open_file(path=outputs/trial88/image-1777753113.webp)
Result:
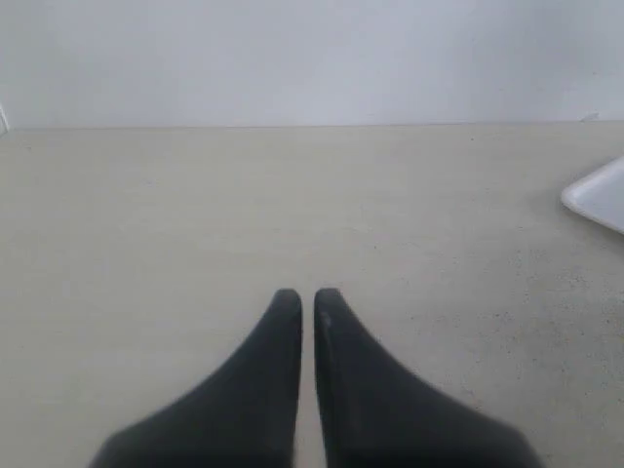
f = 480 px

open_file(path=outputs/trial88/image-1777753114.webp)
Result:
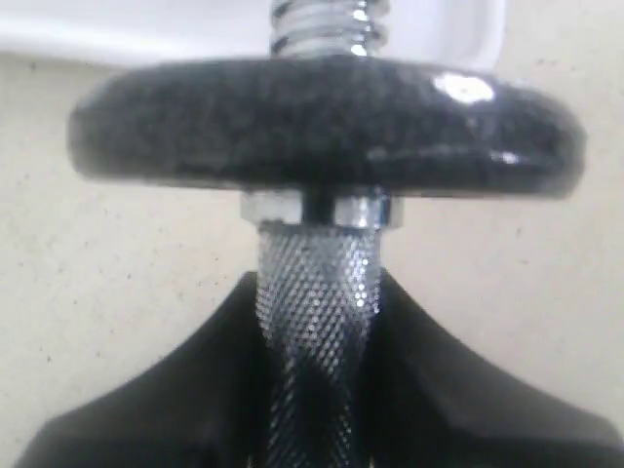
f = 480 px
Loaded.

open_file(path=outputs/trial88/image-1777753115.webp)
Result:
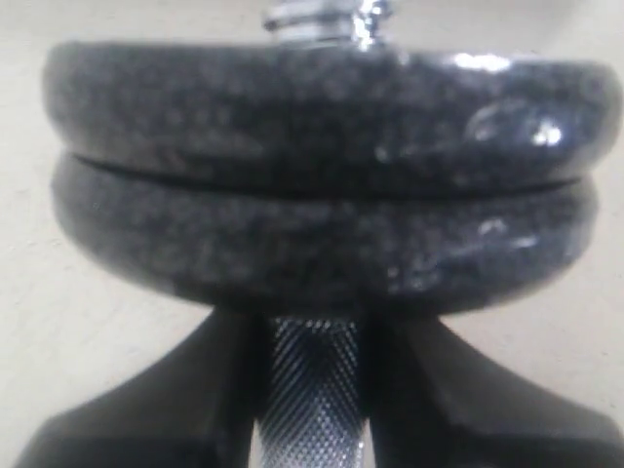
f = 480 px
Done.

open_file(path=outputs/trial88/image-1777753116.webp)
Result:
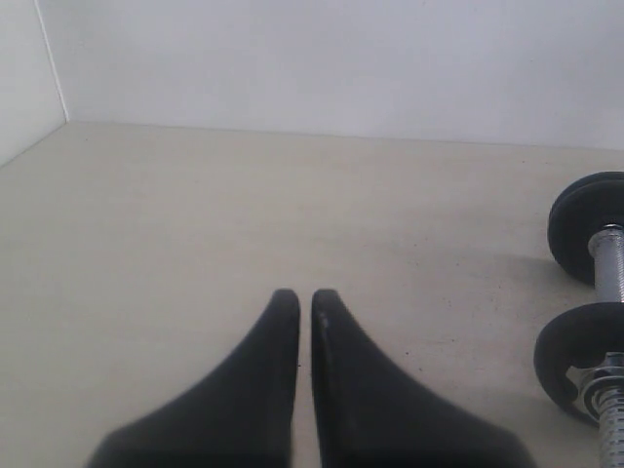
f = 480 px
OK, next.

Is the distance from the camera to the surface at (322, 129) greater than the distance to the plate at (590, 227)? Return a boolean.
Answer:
true
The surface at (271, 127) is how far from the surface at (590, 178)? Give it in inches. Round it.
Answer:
16 inches
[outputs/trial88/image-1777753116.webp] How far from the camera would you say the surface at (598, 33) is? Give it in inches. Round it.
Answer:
21 inches
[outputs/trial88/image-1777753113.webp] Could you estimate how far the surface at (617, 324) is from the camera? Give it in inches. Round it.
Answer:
14 inches
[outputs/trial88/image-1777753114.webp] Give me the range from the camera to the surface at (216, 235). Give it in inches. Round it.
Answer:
7 inches
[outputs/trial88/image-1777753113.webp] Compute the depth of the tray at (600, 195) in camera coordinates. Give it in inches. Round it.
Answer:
19 inches
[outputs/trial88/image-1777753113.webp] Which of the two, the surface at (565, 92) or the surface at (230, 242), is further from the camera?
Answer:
the surface at (565, 92)
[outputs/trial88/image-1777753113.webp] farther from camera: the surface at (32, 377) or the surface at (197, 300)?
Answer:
the surface at (197, 300)
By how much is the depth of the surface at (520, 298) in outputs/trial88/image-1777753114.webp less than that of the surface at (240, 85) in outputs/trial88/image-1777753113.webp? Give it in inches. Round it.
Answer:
18 inches
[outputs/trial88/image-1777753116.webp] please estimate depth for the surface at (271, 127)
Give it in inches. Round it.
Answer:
26 inches
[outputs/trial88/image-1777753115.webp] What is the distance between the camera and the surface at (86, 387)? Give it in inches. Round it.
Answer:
7 inches
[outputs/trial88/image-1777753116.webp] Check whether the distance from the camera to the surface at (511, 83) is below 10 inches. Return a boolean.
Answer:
false
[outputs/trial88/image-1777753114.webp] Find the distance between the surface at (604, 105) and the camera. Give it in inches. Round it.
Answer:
8 inches
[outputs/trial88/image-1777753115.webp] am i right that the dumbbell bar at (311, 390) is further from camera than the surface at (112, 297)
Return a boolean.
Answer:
false
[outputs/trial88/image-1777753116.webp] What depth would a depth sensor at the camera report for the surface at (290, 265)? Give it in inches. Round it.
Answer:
16 inches
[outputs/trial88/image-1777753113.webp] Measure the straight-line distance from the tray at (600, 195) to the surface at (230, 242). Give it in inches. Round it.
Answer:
14 inches
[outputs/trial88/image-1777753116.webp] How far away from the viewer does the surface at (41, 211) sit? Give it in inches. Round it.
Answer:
19 inches
